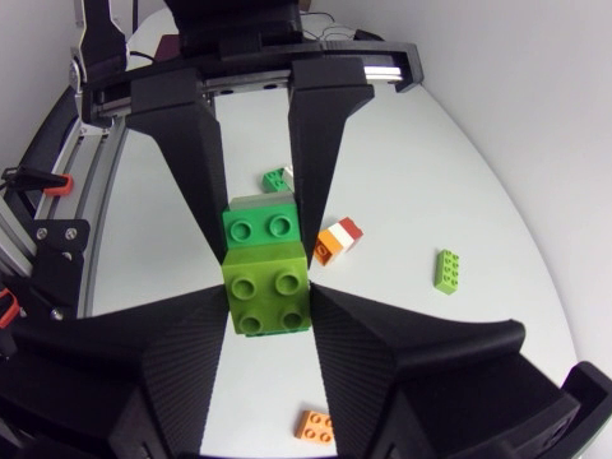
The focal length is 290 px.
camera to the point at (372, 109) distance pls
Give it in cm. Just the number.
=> 65.0
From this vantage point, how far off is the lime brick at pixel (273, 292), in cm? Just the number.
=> 10.4
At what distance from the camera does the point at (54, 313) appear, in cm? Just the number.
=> 17.6
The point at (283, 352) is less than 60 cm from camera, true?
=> Yes.
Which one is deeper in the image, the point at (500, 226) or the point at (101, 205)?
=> point at (500, 226)
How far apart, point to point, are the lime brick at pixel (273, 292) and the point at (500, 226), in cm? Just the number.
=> 62.4
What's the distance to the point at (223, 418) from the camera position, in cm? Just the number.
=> 22.3
